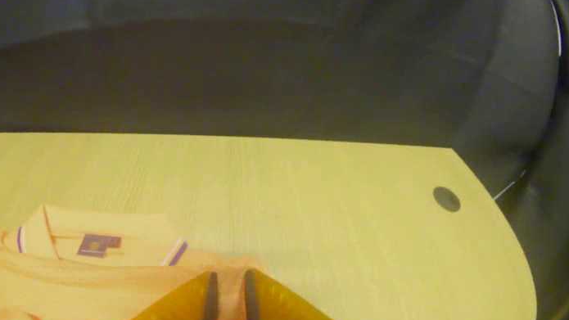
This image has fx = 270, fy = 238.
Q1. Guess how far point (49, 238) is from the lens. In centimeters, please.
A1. 15.7 centimeters.

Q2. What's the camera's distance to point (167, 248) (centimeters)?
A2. 19.8 centimeters.

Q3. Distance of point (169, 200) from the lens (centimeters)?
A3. 24.0 centimeters.

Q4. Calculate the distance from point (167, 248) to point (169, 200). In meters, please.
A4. 0.061 meters.

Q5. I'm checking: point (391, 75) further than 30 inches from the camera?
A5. No.

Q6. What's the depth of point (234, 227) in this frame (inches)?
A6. 9.2 inches.

